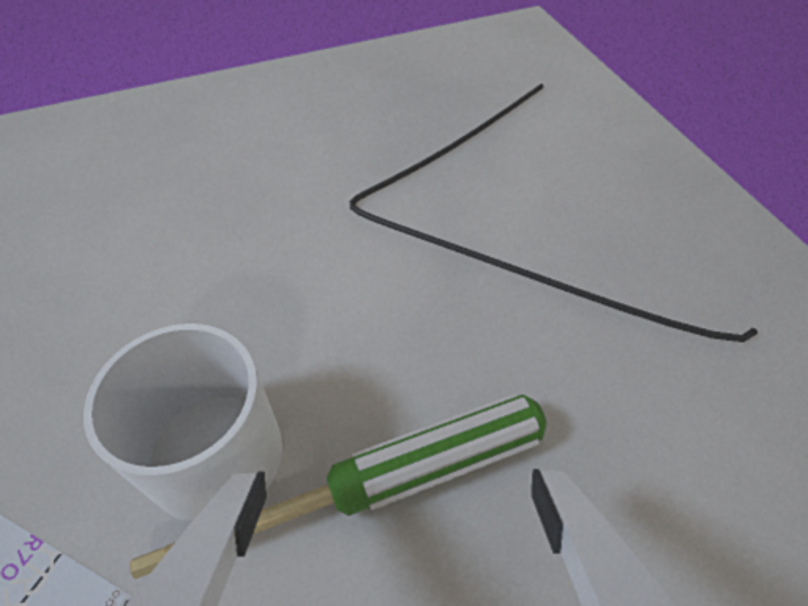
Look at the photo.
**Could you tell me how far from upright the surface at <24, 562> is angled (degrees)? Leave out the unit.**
90

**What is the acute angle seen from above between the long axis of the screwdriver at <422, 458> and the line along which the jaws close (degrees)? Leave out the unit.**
21

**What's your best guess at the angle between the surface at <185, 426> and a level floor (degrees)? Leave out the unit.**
0

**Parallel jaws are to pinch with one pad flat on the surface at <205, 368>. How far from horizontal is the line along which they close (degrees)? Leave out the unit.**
1

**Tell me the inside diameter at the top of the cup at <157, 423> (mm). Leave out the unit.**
42

